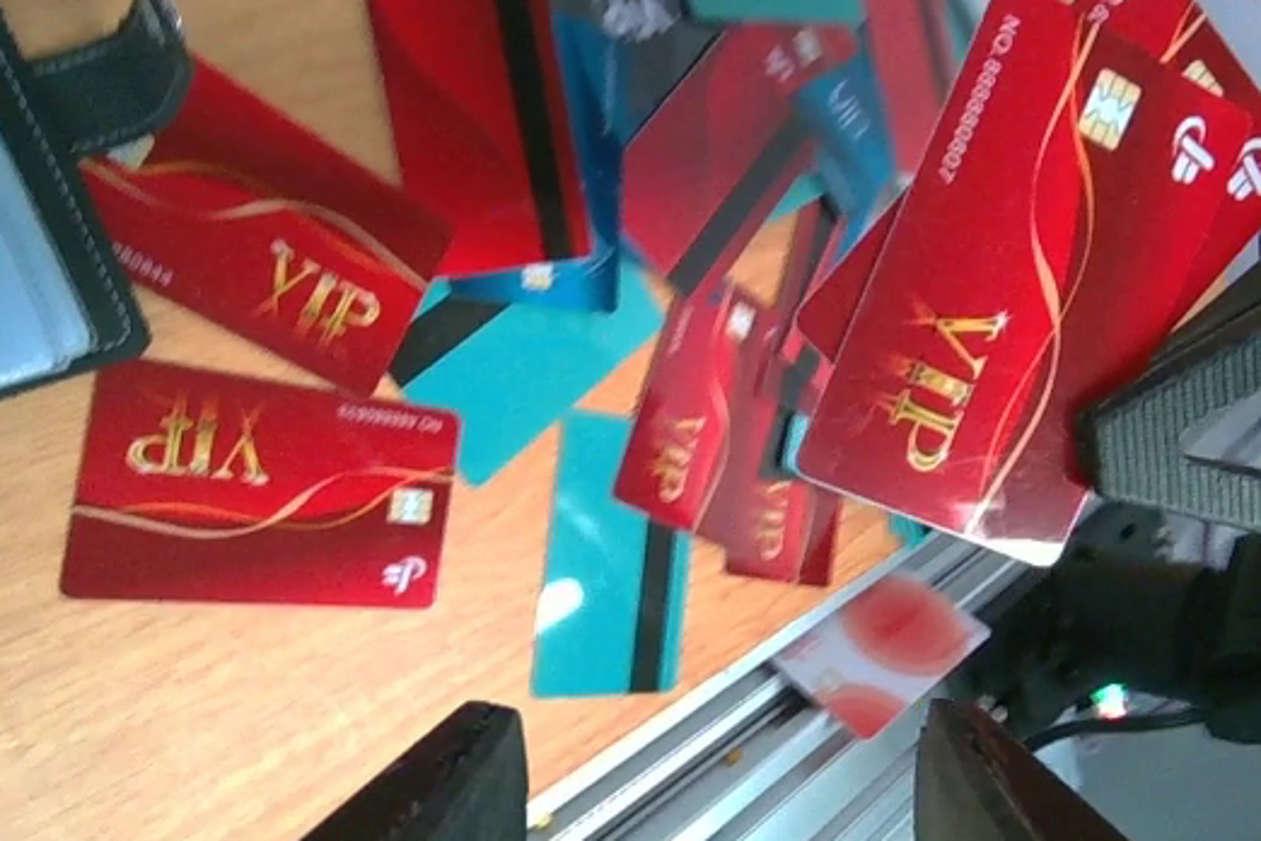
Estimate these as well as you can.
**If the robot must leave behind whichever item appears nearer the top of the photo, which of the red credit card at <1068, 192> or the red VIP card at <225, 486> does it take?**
the red VIP card

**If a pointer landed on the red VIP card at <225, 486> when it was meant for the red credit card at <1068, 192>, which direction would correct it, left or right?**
right

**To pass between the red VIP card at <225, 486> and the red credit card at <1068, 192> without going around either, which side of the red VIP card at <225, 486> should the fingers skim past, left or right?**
right

